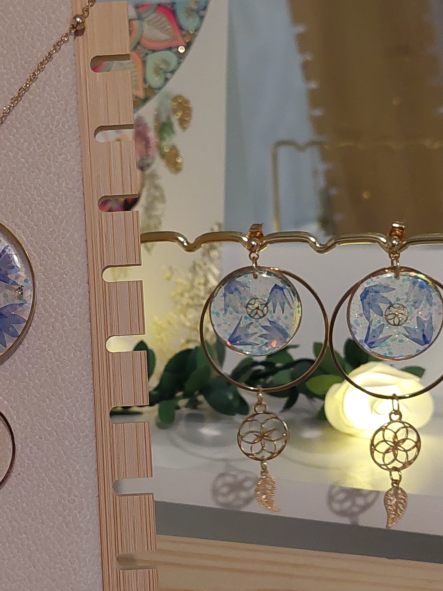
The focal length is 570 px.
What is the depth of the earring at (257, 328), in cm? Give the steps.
Opposite edges: (257, 224), (276, 509)
Real size ≈ 7.5 cm
Size in pixels = √((276 - 257)² + (509 - 224)²) = 286 px
Distance from the camera = focal length × real size / size in pixels = 570 × 7.5 / 286 = 14.9 cm
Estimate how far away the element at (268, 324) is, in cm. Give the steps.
Opposite edges: (253, 226), (275, 509)
Real size ≈ 7.5 cm
Size in pixels = √((275 - 253)² + (509 - 226)²) = 284 px
Distance from the camera = focal length × real size / size in pixels = 570 × 7.5 / 284 = 15.1 cm
